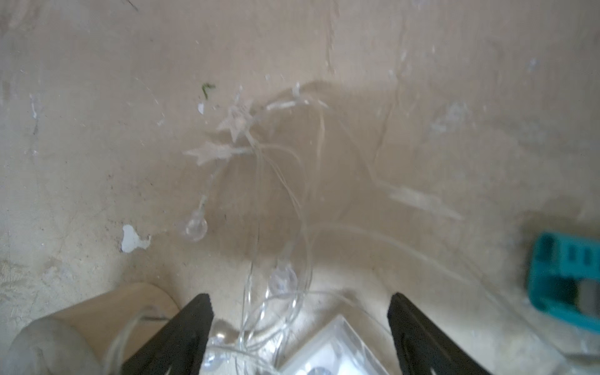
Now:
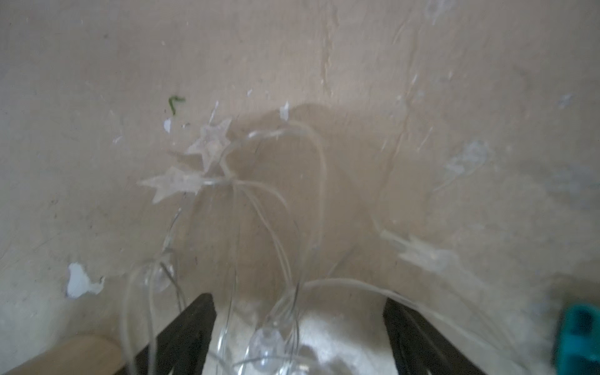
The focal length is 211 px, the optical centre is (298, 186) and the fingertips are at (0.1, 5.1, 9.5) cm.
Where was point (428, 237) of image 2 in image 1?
[418, 187]
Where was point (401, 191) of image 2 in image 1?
[394, 149]
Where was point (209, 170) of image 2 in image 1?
[236, 140]
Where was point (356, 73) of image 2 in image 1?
[355, 54]
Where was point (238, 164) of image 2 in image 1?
[259, 134]
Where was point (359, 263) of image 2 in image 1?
[360, 210]
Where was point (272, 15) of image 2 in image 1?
[284, 13]
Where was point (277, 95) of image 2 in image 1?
[290, 77]
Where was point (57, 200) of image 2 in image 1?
[113, 174]
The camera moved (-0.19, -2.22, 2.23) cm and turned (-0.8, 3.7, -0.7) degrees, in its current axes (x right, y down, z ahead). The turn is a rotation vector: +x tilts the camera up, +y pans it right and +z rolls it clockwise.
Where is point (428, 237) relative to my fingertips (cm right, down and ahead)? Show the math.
Same point in image 1: (418, 187)
Lens distortion: small
Without the rotation = (418, 187) rotated by (0.8, -3.7, 0.7) degrees = (401, 185)
Shift in y = 185 - 237 = -52 px
Pixels from centre = 185 - 186 = -1 px
Depth = (focal length * move down - pixels from centre * move ahead) / shift = (211 * (-2.22) - (-1) * 2.23) / (-52) = (-468.42 - (-2.23)) / (-52) = -466.19 / (-52) = 9.0 cm
Right of the camera: about 5.5 cm
Down from the camera: about 2.0 cm
Offset = (right, down, depth) - fingertips = (5.5, 2.0, 9.0) - (0.1, 5.1, 9.5) = (5.4, -3.1, -0.5) cm
Would closing now pinch that exact spot? no
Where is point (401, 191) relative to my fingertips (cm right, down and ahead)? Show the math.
Same point in image 1: (394, 149)
Lens distortion: small, but non-square pixels can throw off triangulation
Depth by eye: about 9.7 cm
Right of the camera = (x - centre x) * depth / focal length = (401 - 298) * 9.7 / 211 = 4.7 cm
Down from the camera = (y - centre y) * depth / focal length = (191 - 186) * 9.7 / 211 = 0.2 cm
Offset = (right, down, depth) - fingertips = (4.7, 0.2, 9.7) - (0.1, 5.1, 9.5) = (4.6, -4.9, 0.2) cm
Would closing now pinch that exact spot? no
